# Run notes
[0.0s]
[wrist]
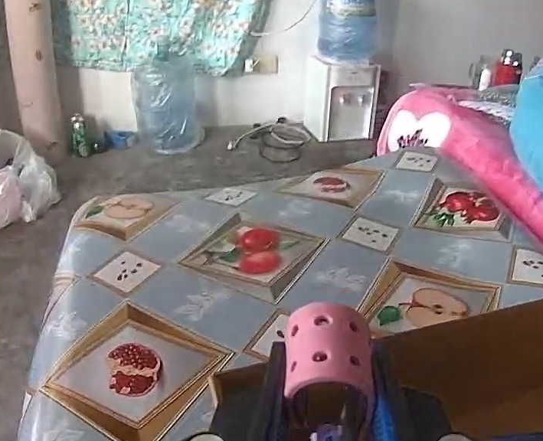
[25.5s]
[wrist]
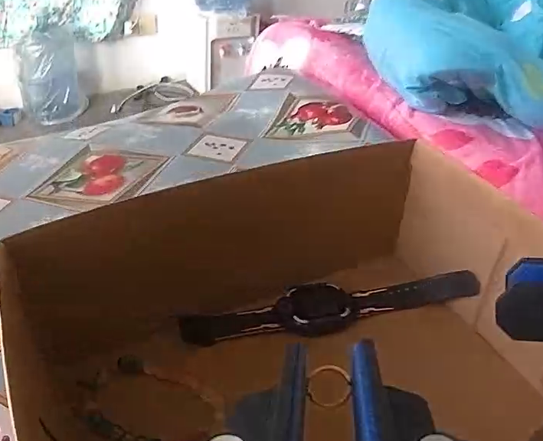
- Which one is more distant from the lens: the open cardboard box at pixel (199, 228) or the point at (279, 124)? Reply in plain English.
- The point at (279, 124) lies farther out.
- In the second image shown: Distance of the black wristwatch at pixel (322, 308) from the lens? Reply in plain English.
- The camera is 32.4 centimeters from the black wristwatch at pixel (322, 308).
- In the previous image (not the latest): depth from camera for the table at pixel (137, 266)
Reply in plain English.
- I'd say 50.4 centimeters.
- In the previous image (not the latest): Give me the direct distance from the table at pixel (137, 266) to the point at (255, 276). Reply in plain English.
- It's about 13.2 centimeters.
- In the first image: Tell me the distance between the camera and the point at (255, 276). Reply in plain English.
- 49.2 centimeters, roughly.
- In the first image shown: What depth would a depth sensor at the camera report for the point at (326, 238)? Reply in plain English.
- Roughly 55.3 centimeters from the viewpoint.
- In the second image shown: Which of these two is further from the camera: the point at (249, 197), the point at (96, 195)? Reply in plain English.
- The farther one is the point at (96, 195).
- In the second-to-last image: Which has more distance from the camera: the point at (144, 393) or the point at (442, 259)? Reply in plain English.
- The point at (442, 259), by depth.
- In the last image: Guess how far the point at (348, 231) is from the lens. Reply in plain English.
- Its depth is about 35.5 centimeters.
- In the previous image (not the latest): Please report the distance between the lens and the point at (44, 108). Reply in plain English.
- Close to 171.0 centimeters.
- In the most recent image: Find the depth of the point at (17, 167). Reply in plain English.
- 51.9 centimeters.
